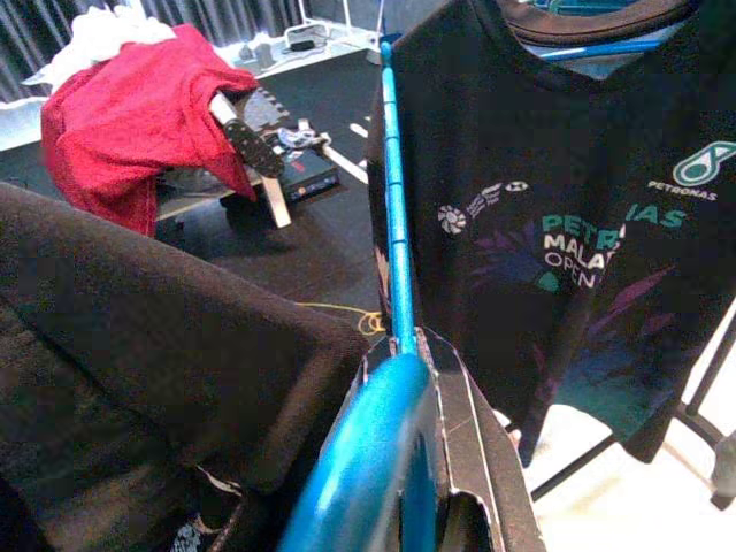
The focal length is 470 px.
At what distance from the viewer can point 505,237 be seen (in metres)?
0.437

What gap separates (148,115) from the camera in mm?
1056

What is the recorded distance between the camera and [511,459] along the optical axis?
7.1 centimetres

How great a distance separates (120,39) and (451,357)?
154.4cm

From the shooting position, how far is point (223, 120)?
104.4 cm

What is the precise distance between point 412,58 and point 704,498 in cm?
92.8

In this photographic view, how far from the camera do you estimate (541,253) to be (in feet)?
1.461

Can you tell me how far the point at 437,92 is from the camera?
33.1 centimetres

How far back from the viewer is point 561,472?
774mm

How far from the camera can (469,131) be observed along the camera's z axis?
350 mm

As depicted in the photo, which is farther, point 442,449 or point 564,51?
point 564,51

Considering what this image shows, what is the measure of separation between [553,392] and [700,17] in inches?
16.28

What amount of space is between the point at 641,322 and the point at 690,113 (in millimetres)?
241

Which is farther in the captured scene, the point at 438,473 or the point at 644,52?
the point at 644,52

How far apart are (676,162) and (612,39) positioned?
0.107 meters

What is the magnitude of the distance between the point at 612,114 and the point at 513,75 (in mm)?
75

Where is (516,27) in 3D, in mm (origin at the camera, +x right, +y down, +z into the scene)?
(95, -161, 298)

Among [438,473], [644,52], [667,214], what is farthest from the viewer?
[667,214]

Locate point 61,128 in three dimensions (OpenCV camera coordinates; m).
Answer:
(-0.767, -0.367, 1.145)

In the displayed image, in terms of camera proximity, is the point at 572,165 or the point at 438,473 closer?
the point at 438,473

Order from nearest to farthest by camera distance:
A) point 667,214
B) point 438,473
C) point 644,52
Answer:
point 438,473, point 644,52, point 667,214

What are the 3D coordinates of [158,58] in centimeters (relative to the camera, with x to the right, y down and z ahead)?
(-56.0, -57.5, 121.6)

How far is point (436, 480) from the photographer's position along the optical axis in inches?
2.62
